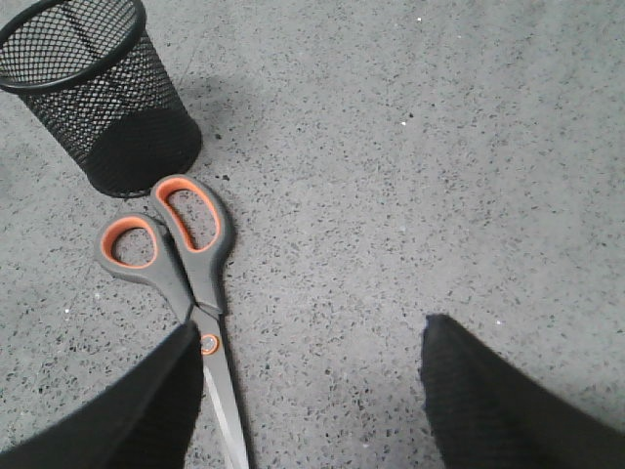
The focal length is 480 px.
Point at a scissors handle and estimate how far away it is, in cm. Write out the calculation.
Position in the image: (202, 261)
Edge pixels: (177, 252), (233, 227)
Size in the image = sqrt((233 - 177)**2 + (252 - 227)**2) = 61 px
True size ~ 3.5 cm
Depth = focal length * true size / size in the image = 480 * 3.5 / 61 = 27.5 cm
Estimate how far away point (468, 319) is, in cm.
24.0
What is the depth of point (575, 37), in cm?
34.1
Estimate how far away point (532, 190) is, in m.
0.28
